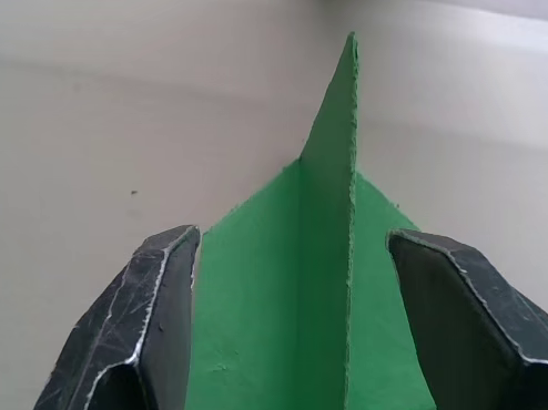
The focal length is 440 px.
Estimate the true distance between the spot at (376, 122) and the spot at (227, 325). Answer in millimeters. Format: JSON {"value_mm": 91}
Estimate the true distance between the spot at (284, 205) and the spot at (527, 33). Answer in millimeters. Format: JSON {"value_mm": 128}
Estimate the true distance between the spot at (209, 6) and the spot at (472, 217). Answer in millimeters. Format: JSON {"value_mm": 129}
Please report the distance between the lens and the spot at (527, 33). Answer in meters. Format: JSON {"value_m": 0.179}
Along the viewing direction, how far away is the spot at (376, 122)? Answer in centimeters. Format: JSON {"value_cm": 16.3}
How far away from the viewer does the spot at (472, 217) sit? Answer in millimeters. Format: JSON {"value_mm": 155}
